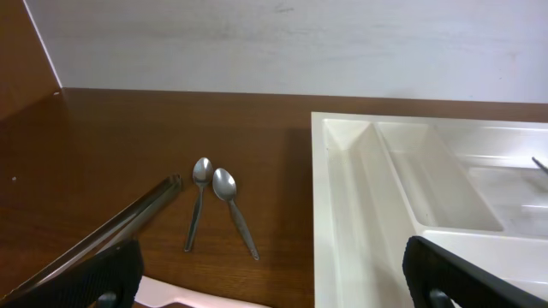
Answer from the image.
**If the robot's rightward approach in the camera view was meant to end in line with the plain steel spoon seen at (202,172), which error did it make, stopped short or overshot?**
Overshot

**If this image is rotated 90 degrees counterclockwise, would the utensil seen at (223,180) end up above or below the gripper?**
Below

